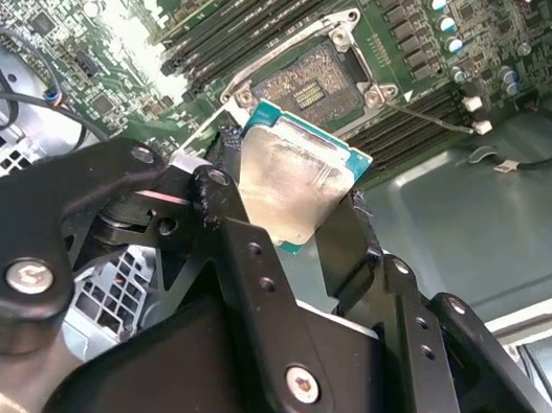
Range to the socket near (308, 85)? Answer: 27.2 cm.
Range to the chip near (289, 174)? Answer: 14.5 cm.
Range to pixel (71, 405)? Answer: 5.1 cm.
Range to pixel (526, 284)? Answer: 19.9 cm.
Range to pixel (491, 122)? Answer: 29.3 cm.
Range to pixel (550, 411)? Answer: 8.9 cm.
